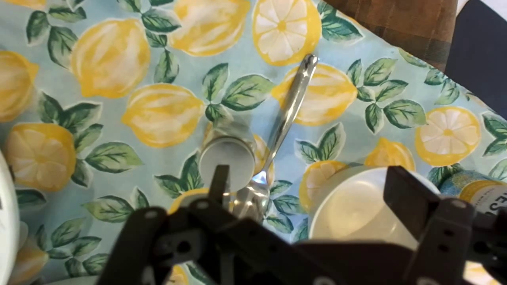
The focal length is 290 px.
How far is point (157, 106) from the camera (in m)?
0.304
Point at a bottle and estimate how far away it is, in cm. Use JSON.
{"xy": [469, 185], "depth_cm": 31.7}
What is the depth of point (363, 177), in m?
0.322
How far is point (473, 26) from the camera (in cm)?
106.5
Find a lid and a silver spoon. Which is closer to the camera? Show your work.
Lid: at (227, 151), depth ≈ 21.8 cm
Silver spoon: at (248, 205), depth ≈ 31.2 cm
Compare the depths: 21.8 < 31.2
Closer: lid
